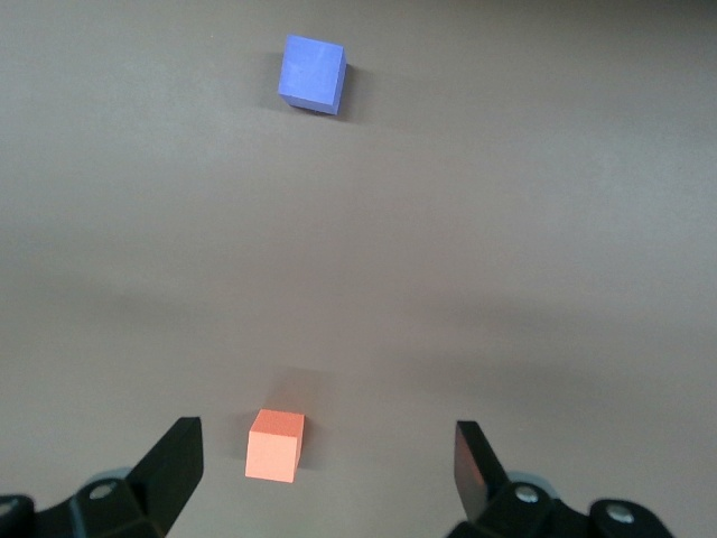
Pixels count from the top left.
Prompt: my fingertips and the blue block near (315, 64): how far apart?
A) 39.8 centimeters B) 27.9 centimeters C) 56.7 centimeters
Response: A

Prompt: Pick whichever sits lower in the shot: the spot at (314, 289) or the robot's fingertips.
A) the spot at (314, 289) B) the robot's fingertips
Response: B

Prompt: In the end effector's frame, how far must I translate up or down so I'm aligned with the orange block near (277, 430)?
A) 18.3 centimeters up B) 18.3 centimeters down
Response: B

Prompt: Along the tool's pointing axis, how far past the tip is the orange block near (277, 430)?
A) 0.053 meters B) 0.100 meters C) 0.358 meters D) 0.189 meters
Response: C

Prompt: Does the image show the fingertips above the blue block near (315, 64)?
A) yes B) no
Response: B

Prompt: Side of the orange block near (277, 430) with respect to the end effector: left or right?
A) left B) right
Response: A

